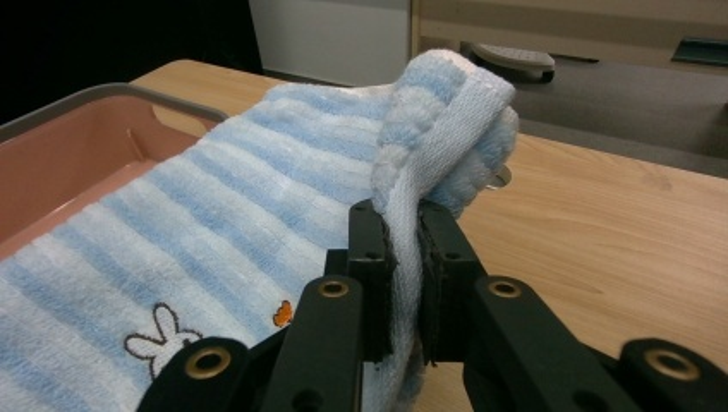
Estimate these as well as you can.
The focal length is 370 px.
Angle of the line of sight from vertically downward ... 46 deg
